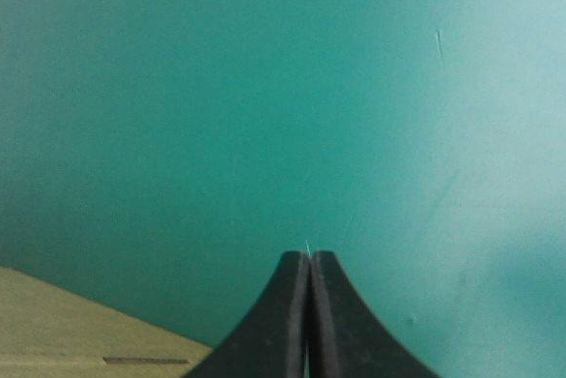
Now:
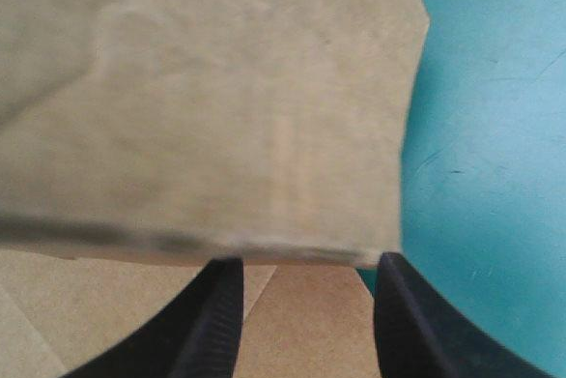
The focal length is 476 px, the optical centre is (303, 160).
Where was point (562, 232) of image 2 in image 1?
out of view
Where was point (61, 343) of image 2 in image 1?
out of view
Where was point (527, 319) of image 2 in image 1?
out of view
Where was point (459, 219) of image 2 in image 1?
out of view
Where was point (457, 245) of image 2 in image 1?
out of view
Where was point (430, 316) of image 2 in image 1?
on the gripper
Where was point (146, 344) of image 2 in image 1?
on the gripper
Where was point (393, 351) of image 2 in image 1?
on the gripper
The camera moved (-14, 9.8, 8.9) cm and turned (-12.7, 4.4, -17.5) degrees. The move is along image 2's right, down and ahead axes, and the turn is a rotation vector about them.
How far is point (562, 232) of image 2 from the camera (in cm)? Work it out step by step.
Same point in image 1: out of view, so can't triangulate
Depth by eye: about 20.8 cm
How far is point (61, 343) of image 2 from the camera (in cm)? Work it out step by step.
Same point in image 1: out of view, so can't triangulate
Depth by eye: about 22.6 cm
